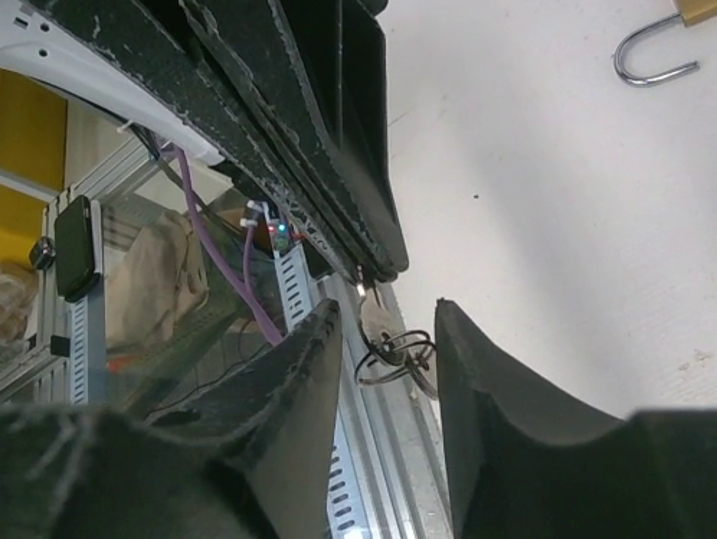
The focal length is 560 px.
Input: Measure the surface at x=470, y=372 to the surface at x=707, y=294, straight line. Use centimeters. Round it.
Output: Approximately 36 centimeters.
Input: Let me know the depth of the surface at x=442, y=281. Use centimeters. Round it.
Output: Approximately 50 centimeters.
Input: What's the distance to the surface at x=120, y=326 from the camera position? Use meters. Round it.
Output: Approximately 1.04 meters.
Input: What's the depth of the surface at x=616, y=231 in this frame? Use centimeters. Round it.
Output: Approximately 43 centimeters.
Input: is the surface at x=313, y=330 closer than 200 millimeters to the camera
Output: Yes.
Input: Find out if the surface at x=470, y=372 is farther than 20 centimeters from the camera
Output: No.
